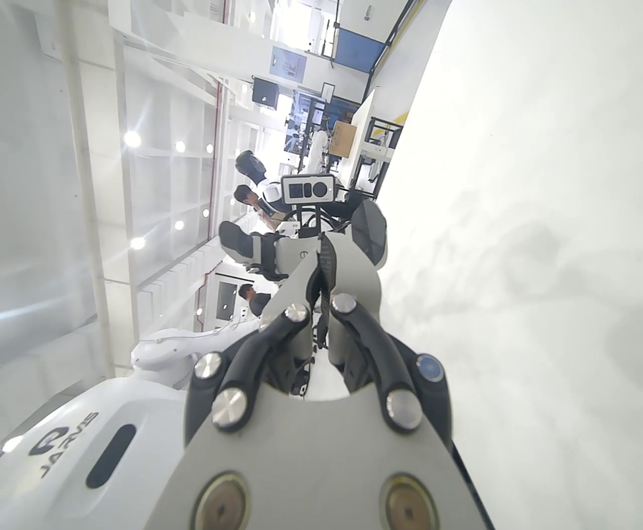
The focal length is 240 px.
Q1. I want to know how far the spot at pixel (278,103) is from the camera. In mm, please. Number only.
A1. 4757

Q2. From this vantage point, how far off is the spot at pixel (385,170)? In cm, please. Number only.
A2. 234.8

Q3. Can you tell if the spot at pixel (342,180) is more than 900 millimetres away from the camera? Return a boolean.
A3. true

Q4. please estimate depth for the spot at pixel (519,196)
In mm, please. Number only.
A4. 212

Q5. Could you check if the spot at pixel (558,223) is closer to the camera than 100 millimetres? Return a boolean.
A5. false

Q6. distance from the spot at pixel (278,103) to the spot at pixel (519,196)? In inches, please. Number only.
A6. 221.7

